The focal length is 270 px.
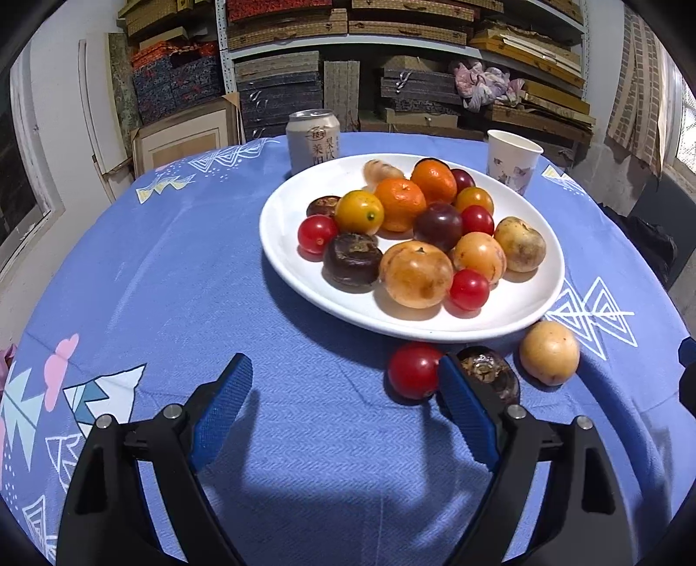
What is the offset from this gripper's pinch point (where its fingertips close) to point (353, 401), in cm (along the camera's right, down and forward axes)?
(0.5, 2.6, 0.3)

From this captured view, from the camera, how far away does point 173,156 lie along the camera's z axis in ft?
3.262

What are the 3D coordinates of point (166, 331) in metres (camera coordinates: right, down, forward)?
(-0.132, 0.034, 0.166)

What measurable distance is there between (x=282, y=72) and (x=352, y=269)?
1223 mm

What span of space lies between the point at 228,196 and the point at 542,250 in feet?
1.123

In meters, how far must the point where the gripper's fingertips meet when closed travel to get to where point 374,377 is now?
0.026

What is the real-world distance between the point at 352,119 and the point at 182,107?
89.1cm

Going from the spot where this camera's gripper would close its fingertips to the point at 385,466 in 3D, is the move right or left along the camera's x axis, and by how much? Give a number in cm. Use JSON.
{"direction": "right", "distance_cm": 2.0}

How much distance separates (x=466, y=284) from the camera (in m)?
0.149

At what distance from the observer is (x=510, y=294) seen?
0.554 feet

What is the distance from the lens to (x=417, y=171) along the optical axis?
8.56 inches

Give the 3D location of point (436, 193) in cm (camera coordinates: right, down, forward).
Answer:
(8.1, -8.1, 21.2)

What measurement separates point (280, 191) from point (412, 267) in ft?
0.482

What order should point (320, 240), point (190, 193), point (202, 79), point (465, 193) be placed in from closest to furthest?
point (320, 240) < point (465, 193) < point (190, 193) < point (202, 79)

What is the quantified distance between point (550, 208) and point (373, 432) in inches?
14.18

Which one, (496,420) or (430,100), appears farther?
(430,100)

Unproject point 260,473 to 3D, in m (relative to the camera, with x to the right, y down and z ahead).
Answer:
(-0.042, 0.093, 0.106)

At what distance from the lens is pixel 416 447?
113mm

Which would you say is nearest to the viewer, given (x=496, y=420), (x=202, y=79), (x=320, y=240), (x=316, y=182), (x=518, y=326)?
(x=496, y=420)

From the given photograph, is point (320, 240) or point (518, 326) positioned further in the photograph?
point (320, 240)

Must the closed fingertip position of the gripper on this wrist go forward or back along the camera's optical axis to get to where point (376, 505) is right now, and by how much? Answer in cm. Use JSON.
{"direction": "back", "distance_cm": 3.7}

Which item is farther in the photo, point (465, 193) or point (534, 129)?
point (534, 129)

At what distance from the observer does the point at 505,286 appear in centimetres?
17.6

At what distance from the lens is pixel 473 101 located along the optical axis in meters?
0.852

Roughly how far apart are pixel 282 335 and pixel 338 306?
53mm

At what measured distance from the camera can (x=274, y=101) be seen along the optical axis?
3.252 feet

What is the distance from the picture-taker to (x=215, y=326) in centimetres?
16.9
